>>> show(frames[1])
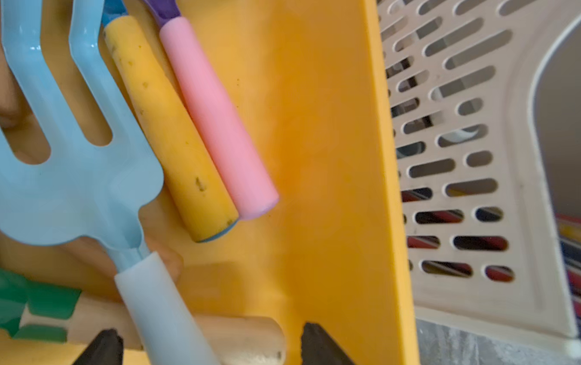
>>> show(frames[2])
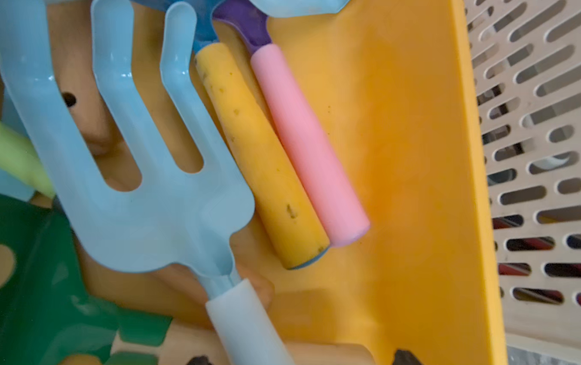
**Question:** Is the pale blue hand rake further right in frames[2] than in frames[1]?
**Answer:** Yes.

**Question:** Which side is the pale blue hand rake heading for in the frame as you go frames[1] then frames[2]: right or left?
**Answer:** Right.

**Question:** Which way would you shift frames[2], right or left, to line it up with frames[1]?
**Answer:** Left.

